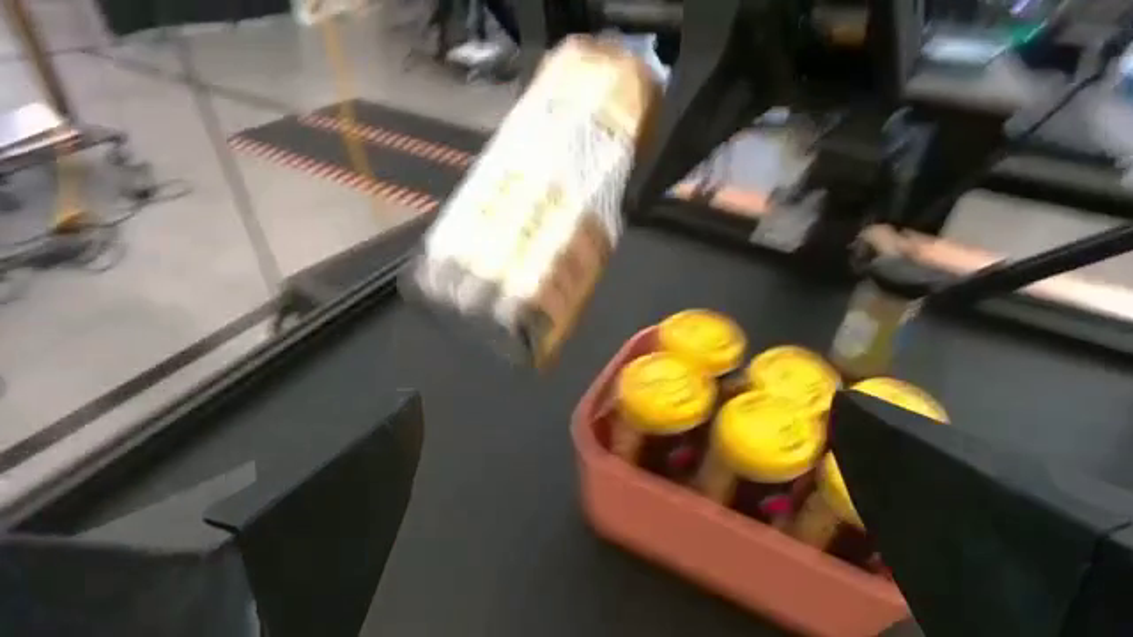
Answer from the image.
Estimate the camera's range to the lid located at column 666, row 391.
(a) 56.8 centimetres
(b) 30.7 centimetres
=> (b)
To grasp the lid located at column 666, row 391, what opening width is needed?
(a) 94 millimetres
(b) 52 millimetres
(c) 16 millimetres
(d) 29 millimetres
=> (b)
